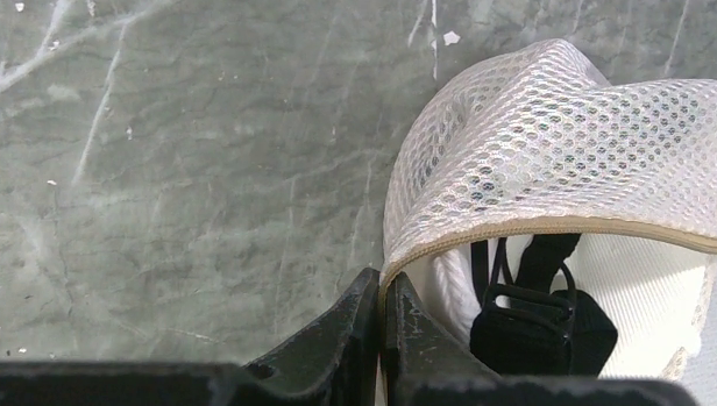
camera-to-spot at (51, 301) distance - 17.8 cm.
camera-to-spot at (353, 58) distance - 21.7 cm.
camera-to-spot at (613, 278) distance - 23.3 cm.
